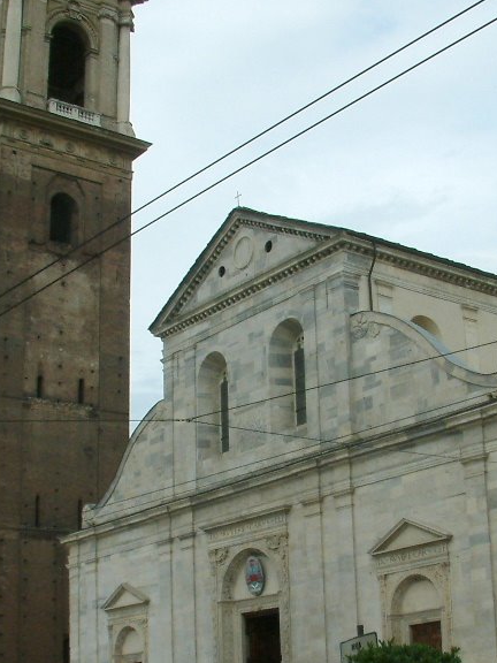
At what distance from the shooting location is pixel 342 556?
31756 mm

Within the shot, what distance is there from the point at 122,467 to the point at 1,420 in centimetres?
590

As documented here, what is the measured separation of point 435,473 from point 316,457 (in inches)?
166

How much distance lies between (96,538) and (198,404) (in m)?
6.70

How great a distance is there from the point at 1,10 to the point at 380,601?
31.9 meters

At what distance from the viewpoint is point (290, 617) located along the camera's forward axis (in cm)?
3320

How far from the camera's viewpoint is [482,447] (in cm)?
2826

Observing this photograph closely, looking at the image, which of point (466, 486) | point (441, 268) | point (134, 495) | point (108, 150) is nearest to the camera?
point (466, 486)

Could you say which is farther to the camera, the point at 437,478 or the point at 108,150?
the point at 108,150

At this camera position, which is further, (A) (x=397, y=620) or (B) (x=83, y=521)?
(B) (x=83, y=521)

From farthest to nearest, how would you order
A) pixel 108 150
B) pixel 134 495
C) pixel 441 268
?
1. pixel 108 150
2. pixel 134 495
3. pixel 441 268

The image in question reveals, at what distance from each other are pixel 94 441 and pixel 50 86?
1642cm

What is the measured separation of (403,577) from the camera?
98.1 ft

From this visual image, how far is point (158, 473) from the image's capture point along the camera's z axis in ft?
132

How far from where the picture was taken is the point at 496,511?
90.6ft

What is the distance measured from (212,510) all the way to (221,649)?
13.3 ft

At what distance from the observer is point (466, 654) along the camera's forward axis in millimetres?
27711

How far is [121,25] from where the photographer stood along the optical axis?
54718mm

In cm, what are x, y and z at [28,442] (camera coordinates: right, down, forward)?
(-788, 398, 4559)

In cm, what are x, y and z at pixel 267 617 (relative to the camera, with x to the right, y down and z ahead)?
(53, 794, 3493)

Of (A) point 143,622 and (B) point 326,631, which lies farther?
(A) point 143,622

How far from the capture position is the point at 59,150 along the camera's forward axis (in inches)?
1981

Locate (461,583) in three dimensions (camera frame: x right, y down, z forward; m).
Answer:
(4.82, 5.69, 28.26)
